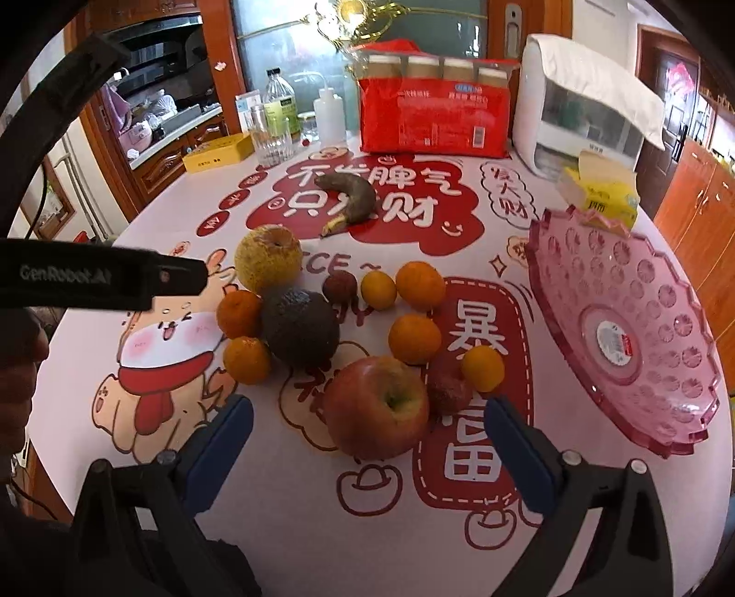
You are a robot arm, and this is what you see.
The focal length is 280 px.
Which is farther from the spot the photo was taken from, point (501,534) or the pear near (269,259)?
The farther one is the pear near (269,259).
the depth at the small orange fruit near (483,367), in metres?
Maybe 0.187 metres.
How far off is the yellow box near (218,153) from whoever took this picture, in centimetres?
Roughly 49.9 centimetres from the viewpoint.
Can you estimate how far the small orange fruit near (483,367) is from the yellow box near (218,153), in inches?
They're about 26.4 inches apart.
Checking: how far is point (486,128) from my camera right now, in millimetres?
401 millimetres, roughly.
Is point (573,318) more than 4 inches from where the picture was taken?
Yes
